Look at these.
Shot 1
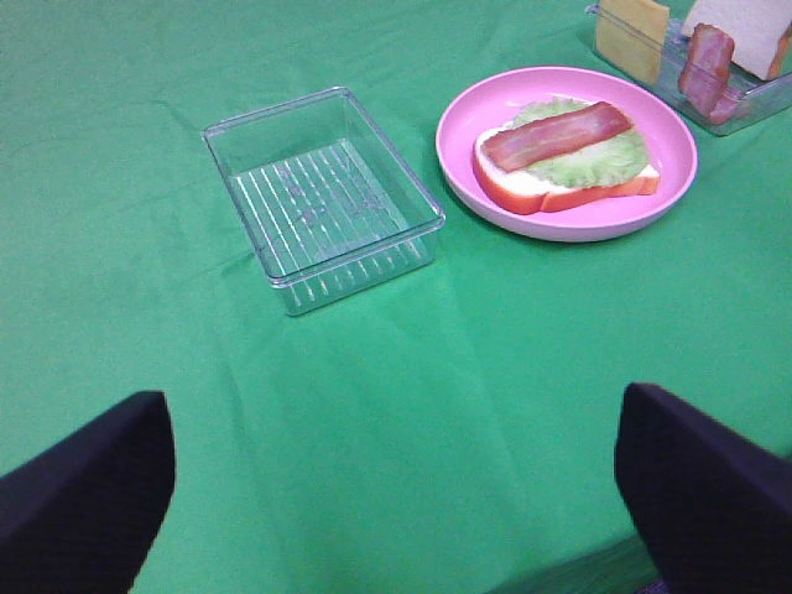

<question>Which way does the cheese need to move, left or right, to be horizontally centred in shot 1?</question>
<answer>Left</answer>
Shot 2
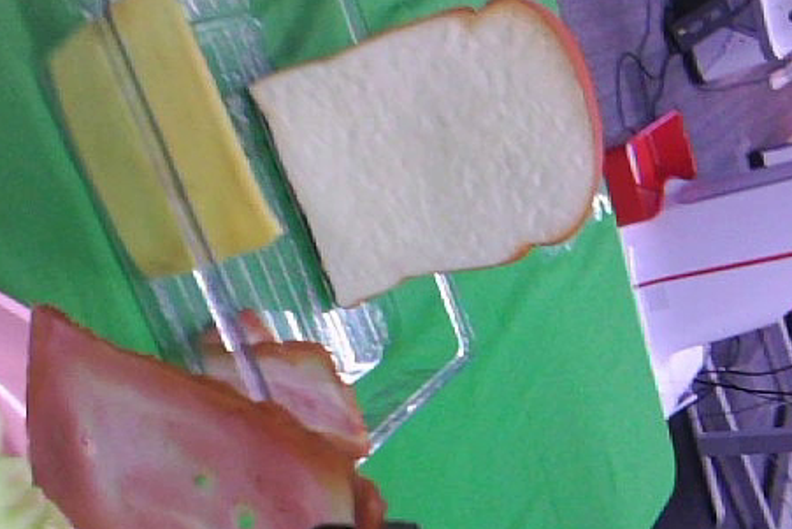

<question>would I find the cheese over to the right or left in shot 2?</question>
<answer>Left</answer>
